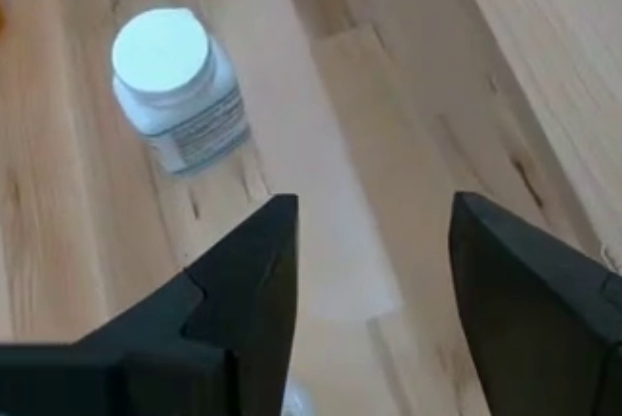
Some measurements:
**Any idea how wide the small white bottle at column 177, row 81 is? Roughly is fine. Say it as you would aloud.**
Five centimetres

